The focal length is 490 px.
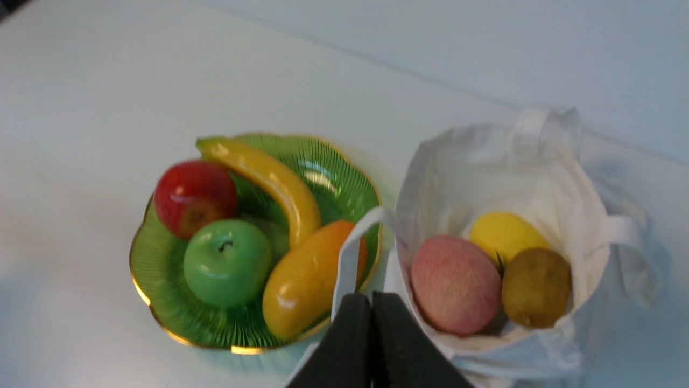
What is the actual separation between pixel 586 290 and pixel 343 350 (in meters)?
0.323

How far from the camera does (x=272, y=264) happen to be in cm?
46.9

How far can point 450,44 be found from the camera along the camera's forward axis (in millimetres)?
601

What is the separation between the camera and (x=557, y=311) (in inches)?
14.29

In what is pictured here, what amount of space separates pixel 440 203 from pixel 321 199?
0.133 metres

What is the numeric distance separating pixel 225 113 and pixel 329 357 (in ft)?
2.030

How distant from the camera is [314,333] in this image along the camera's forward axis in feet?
1.415

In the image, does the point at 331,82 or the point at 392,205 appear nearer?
the point at 392,205

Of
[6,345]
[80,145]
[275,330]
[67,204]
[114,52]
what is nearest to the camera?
[275,330]

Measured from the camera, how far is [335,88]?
26.27 inches

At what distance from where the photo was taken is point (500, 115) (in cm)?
60.3

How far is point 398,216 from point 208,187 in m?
0.191

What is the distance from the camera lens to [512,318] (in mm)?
382

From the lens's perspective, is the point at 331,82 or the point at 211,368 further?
the point at 331,82

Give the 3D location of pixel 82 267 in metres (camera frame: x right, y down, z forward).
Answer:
(-0.297, 0.070, 0.535)

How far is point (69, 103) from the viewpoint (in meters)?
0.711

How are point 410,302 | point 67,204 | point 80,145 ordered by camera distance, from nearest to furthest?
point 410,302, point 67,204, point 80,145

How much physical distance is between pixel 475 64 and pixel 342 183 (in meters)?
0.231

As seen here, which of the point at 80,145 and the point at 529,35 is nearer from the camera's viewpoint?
the point at 529,35

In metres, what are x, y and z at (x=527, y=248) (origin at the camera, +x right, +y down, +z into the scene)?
(0.143, 0.038, 0.405)

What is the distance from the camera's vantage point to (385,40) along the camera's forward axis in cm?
65.0

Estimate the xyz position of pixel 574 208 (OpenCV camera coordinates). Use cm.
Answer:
(19.5, 0.5, 43.7)

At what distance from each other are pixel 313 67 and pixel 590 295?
19.63 inches
